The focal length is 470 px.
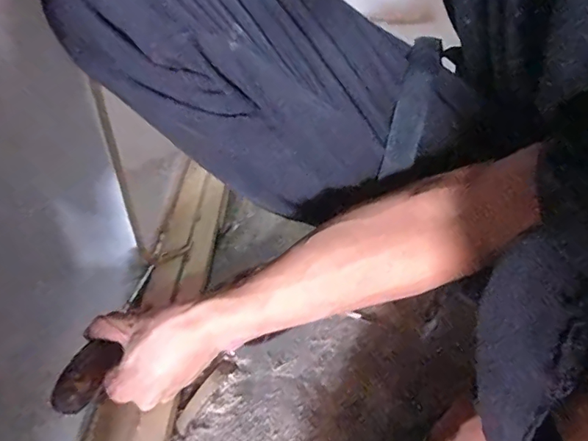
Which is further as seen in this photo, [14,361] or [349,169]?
[14,361]

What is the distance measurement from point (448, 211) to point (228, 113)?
0.175 meters

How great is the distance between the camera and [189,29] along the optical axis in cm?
30.0

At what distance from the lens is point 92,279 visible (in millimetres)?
549

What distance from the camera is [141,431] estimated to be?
0.420 m

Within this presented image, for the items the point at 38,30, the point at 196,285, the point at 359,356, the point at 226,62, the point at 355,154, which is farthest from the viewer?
the point at 196,285

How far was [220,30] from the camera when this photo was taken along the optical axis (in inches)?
12.07

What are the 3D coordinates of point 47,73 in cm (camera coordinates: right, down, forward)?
(-22.5, -13.5, 45.3)

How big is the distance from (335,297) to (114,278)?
31.6 cm

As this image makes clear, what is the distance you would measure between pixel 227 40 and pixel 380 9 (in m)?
1.214

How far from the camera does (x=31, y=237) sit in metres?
0.513

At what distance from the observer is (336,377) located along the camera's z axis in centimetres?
48.9

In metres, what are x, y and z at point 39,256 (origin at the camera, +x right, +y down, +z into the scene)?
(-0.264, 0.036, 0.522)

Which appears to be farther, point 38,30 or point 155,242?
point 155,242

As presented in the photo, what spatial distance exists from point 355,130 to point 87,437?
334 millimetres

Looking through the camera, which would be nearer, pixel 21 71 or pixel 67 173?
pixel 21 71

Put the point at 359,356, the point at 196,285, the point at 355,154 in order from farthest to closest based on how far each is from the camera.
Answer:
the point at 196,285, the point at 359,356, the point at 355,154

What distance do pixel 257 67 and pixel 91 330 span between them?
276mm

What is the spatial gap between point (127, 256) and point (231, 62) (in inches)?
12.41

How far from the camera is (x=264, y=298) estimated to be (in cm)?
36.1

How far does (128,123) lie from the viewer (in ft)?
2.203

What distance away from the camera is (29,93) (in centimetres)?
45.5

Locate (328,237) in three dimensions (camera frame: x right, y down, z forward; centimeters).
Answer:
(2.6, 1.2, 34.2)
